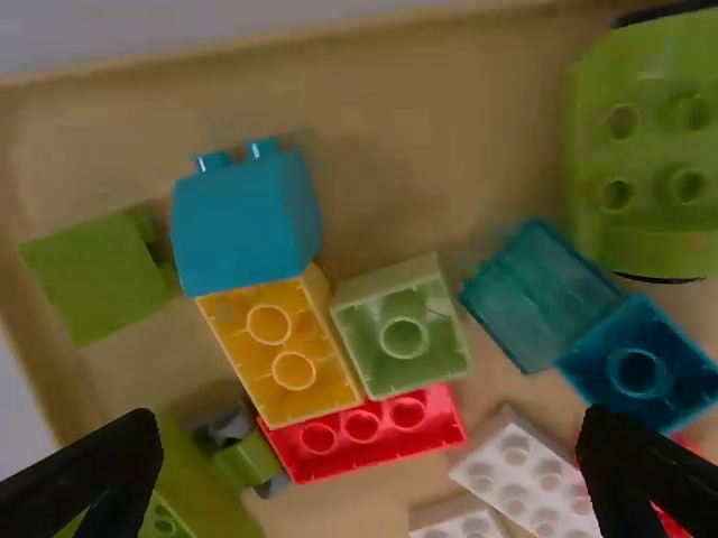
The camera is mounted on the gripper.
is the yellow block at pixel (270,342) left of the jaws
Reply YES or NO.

YES.

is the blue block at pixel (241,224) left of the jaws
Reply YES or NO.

YES.

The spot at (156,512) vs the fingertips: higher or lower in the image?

Lower.

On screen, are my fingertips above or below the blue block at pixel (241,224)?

Below.

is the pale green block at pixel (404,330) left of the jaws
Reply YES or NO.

NO.

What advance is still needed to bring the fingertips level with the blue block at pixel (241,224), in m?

Roughly 0.036 m.

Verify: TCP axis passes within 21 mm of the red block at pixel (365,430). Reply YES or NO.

NO.

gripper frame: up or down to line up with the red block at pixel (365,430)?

Down.

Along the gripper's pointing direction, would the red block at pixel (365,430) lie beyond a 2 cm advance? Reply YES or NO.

YES.

